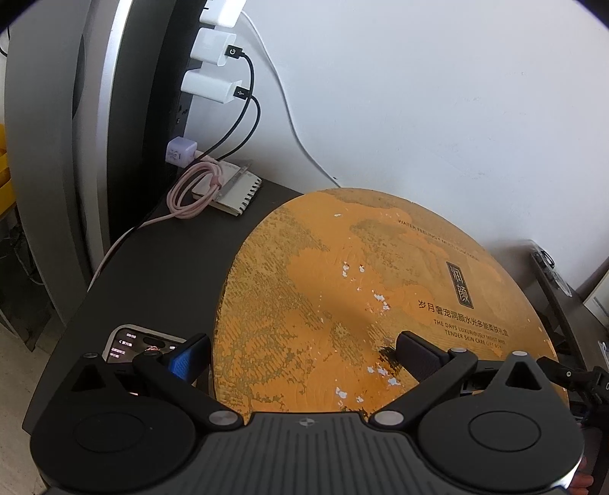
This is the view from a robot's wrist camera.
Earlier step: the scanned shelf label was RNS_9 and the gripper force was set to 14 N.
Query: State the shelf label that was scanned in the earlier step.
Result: RNS_9
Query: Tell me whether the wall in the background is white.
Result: Yes, the wall in the background is white.
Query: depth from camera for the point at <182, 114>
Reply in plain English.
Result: Along the camera's viewing axis, the point at <182, 114> is 0.316 meters out.
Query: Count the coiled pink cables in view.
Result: There is one coiled pink cable.
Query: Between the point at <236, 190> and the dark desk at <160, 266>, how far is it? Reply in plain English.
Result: A string stretched from the dark desk at <160, 266> to the point at <236, 190> would measure 0.171 meters.
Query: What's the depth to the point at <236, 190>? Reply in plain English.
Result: The point at <236, 190> is at a depth of 0.392 meters.
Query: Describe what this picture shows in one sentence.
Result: A black gripper is in front of a large orange-and-gold patterned object with Chinese writing on a dark surface, with chargers and cables by a white wall behind it.
